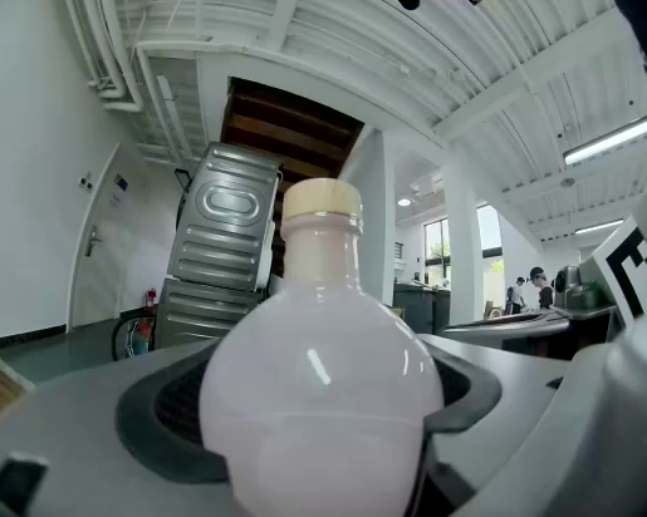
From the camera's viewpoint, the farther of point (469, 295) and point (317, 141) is point (317, 141).
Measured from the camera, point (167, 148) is 1.76 m away.
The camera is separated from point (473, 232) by 1.47 m.
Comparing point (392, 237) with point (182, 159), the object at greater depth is point (182, 159).
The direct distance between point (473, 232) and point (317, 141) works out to 1.73 m.
